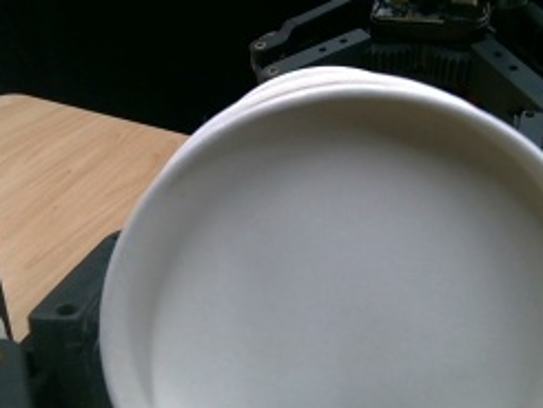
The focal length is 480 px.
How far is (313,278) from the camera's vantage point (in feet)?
0.24

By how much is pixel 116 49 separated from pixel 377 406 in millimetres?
1195

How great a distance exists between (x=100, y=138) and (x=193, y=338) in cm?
53.3

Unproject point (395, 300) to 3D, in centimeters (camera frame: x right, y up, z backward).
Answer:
(1.9, -1.5, -7.3)

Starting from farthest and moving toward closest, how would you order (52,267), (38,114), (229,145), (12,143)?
(38,114)
(12,143)
(52,267)
(229,145)

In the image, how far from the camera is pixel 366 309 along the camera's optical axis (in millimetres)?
73

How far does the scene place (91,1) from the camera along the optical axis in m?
1.10

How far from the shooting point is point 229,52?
103.0cm

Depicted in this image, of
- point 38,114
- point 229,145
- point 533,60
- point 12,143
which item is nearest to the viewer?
point 229,145

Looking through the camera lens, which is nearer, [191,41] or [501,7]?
[501,7]

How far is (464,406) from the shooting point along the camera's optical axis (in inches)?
2.88

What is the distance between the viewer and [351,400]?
75 millimetres

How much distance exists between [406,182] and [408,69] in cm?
14.1

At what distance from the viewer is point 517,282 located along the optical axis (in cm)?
7.0

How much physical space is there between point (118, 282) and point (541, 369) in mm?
65

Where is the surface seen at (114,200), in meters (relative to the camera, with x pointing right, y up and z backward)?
(-0.152, 0.003, -0.470)

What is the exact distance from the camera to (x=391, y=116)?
6.9cm

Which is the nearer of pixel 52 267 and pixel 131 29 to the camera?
pixel 52 267

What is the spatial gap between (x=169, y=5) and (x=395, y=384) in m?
1.09

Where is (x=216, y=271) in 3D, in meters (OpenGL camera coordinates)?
(-0.009, -0.011, -0.075)

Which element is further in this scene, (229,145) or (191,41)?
(191,41)

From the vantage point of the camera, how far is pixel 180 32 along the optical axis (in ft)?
3.46

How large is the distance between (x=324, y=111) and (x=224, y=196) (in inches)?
0.76
